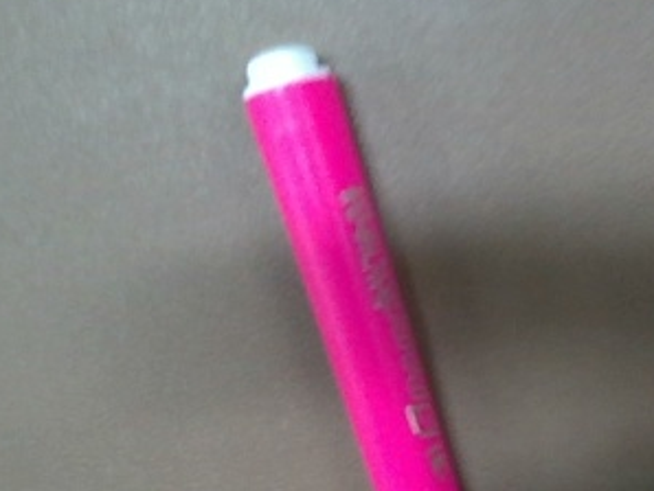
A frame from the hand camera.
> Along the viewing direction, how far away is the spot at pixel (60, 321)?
17.1 cm
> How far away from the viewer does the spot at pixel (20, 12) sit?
16.2 cm
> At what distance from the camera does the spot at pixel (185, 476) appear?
17.2 cm
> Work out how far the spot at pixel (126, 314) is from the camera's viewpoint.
16.9 cm
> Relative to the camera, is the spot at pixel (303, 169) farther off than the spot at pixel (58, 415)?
No
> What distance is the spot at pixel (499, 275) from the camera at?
15.7 cm
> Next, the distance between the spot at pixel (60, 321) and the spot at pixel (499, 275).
8.3 cm
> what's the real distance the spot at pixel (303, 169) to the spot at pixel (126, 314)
4.6 cm
